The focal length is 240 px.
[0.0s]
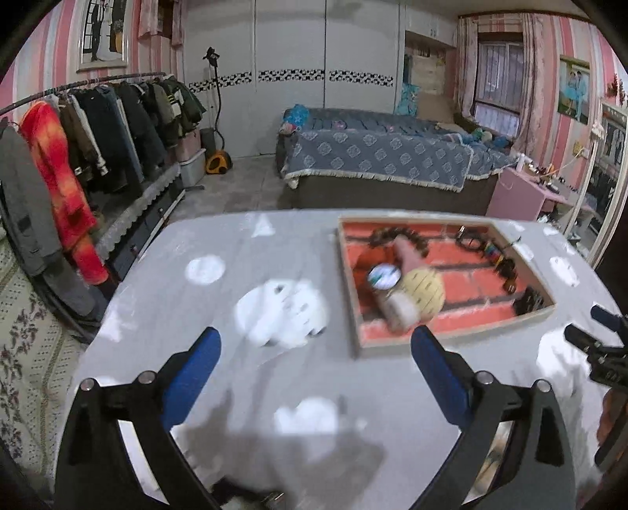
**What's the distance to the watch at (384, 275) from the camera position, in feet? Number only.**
0.9

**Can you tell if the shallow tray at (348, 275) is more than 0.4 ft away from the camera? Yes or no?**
yes

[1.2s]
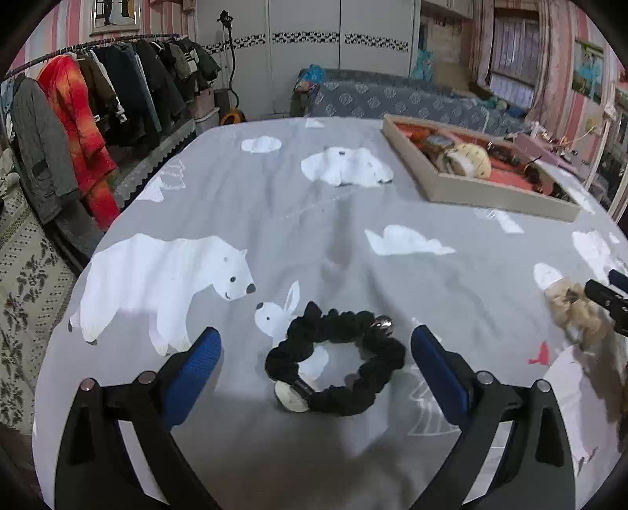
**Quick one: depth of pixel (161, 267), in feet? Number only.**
0.6

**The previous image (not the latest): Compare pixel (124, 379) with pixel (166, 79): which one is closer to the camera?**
pixel (124, 379)

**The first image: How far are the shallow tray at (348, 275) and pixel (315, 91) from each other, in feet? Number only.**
10.8

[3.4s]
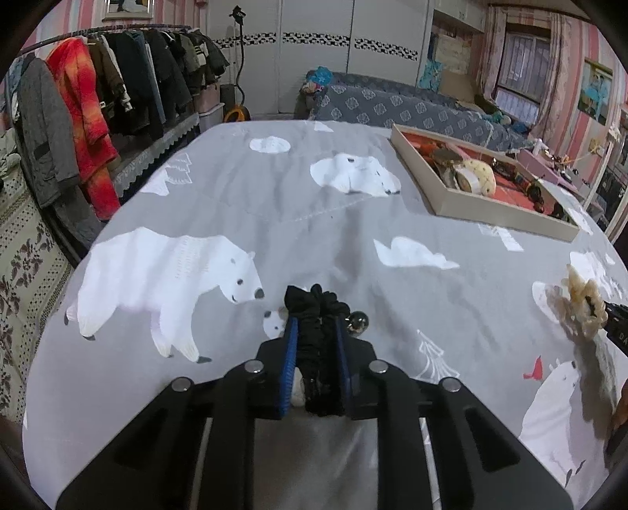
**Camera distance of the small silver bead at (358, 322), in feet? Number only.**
0.4

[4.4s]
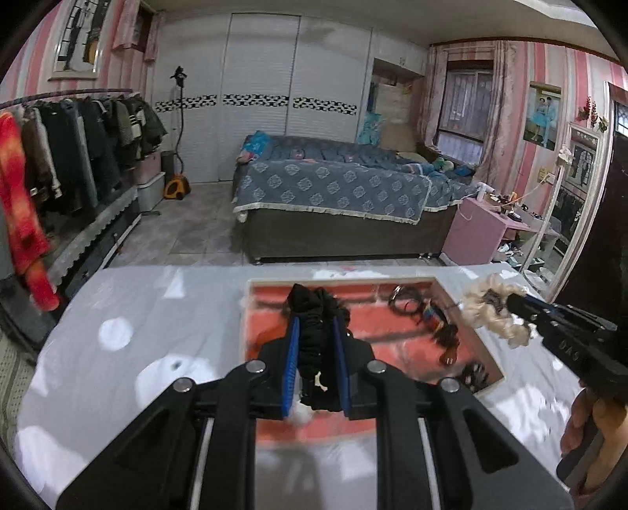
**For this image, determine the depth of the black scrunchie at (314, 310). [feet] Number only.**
0.4

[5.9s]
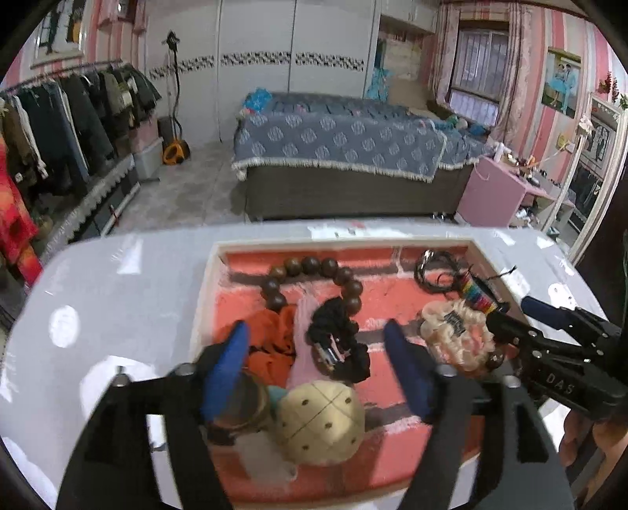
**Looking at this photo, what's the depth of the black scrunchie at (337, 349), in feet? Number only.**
0.5

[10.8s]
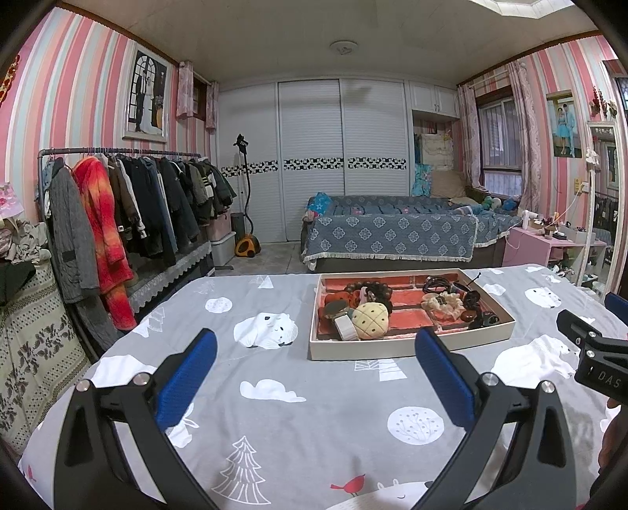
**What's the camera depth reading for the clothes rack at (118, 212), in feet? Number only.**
3.3

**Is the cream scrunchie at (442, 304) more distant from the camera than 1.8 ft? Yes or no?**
no

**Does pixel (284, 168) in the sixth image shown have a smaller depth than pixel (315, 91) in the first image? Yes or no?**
no

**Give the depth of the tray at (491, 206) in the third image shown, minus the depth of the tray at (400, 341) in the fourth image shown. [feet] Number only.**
-0.3

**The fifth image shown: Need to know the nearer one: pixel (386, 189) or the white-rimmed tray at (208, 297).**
white-rimmed tray at (208, 297)

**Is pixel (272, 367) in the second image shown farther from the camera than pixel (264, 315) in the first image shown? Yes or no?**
no

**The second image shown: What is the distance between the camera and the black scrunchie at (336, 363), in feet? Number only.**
0.4

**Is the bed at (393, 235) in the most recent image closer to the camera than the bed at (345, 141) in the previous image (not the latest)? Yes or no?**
no

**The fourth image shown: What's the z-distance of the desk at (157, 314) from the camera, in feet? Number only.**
1.0

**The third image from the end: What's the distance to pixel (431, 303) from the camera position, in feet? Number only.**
1.2

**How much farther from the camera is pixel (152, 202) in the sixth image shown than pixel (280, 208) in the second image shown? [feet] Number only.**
3.6

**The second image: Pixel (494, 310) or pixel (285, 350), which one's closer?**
pixel (285, 350)

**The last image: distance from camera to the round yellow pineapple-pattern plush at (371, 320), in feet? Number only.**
1.1

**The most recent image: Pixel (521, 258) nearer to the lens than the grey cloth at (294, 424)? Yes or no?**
no

